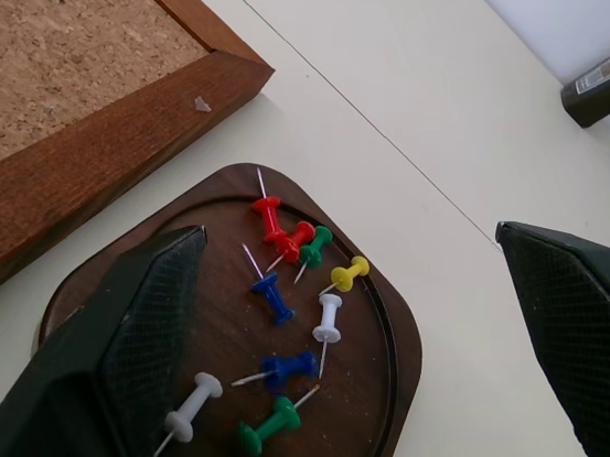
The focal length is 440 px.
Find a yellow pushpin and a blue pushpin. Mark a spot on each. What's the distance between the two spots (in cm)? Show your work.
Yellow pushpin: at (342, 276), depth ~ 17.2 cm
Blue pushpin: at (276, 369), depth ~ 14.2 cm
Difference across the image ~ 3.5 cm
Depth difference = 17.2 - 14.2 = 3.0 cm
Total distance = sqrt(difference across the image**2 + depth difference**2) = sqrt(3.5**2 + 3.0**2) = 4.6 cm
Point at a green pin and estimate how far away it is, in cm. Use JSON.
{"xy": [310, 253], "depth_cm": 16.8}
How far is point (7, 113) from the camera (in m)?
0.120
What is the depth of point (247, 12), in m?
0.255
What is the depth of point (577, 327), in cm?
7.3
